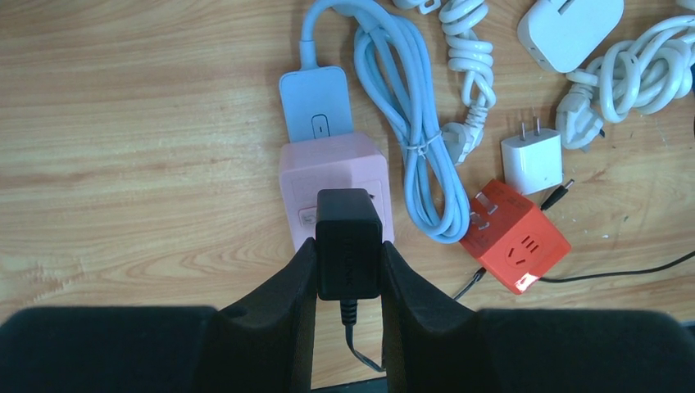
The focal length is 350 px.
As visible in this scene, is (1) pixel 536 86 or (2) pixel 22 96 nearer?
(2) pixel 22 96

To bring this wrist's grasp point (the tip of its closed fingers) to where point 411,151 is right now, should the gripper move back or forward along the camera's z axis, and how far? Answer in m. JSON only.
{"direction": "forward", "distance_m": 0.105}

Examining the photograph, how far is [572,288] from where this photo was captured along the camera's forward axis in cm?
37.3

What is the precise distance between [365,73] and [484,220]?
14.4 centimetres

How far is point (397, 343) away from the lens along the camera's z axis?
0.274 ft

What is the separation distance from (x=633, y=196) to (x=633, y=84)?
0.490ft

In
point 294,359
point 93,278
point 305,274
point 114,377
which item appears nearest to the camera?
point 114,377

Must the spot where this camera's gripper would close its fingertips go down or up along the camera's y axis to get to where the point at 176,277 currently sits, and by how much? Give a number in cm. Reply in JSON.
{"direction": "down", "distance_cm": 4.5}

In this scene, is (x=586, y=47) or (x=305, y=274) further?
(x=586, y=47)

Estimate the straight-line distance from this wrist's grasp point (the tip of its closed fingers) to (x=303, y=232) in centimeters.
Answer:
5.6

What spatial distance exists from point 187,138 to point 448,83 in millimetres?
197

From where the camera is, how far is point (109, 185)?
0.835ft

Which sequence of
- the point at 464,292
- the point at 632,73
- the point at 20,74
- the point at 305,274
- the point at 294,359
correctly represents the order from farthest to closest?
the point at 464,292 > the point at 632,73 > the point at 20,74 > the point at 305,274 > the point at 294,359

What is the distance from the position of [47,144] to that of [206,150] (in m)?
0.10

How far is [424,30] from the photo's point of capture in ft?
0.82

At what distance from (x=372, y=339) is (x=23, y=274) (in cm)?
29.7

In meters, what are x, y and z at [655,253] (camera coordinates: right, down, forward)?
(0.324, 0.057, 0.375)

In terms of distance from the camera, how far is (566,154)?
1.017 feet

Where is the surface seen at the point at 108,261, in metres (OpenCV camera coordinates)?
(-0.193, 0.048, 0.276)

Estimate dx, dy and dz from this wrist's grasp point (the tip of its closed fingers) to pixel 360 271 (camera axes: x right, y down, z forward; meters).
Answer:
(0.003, 0.009, -0.014)

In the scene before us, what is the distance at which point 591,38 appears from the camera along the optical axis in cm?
25.7

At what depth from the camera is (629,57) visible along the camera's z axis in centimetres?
24.5

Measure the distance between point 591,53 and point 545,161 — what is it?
0.309 feet

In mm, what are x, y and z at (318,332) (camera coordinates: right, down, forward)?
(-34, 126, 338)

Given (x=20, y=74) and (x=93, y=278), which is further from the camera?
(x=93, y=278)

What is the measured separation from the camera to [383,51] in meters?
0.23

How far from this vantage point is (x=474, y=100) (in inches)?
10.60
